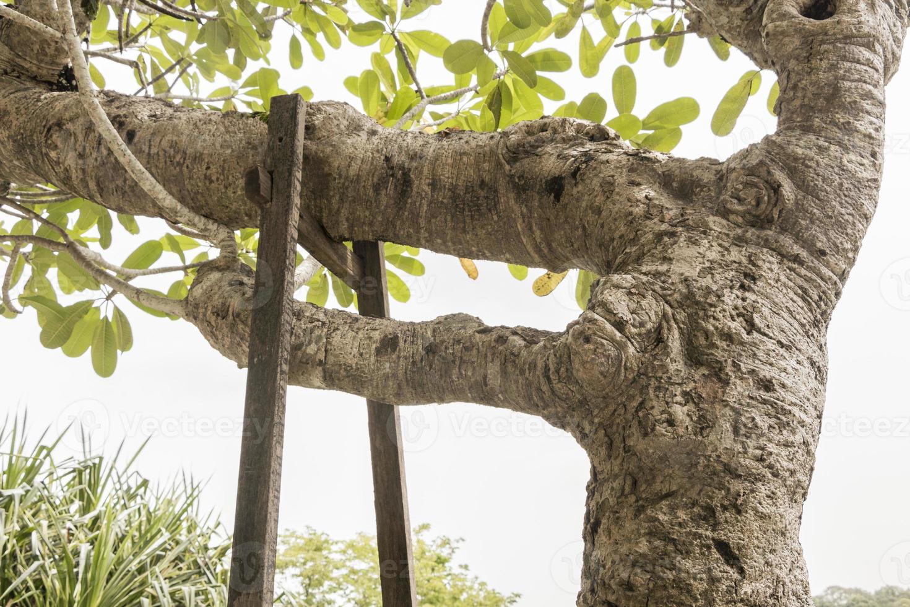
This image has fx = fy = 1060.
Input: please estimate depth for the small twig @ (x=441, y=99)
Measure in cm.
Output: 274.1 centimeters.
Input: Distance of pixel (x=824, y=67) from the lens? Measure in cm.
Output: 186.9 centimeters.
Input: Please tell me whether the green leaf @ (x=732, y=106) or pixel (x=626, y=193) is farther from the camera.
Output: The green leaf @ (x=732, y=106).
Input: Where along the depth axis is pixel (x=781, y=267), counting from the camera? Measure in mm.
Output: 1739 millimeters.
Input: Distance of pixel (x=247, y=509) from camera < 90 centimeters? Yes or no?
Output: No.
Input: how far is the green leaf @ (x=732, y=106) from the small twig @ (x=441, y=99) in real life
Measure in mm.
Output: 733 millimeters.
